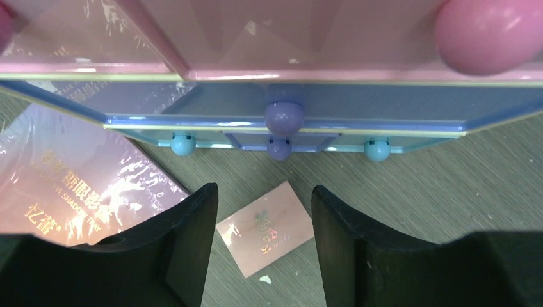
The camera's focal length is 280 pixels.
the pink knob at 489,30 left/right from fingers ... right 4 cm
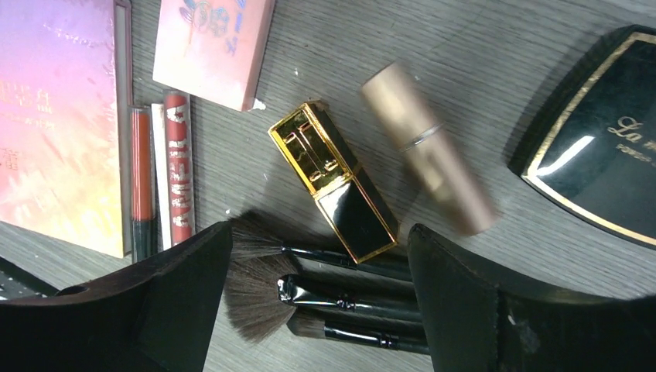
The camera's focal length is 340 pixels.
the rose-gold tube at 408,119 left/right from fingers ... right 4 cm
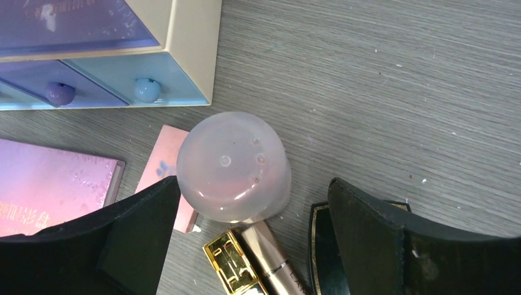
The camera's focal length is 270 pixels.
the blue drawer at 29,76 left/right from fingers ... left 16 cm
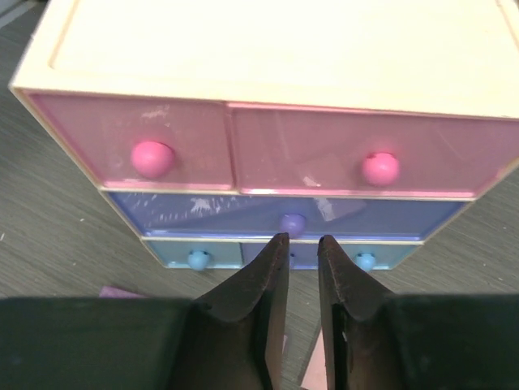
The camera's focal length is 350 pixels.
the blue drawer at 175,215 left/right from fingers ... left 8 cm
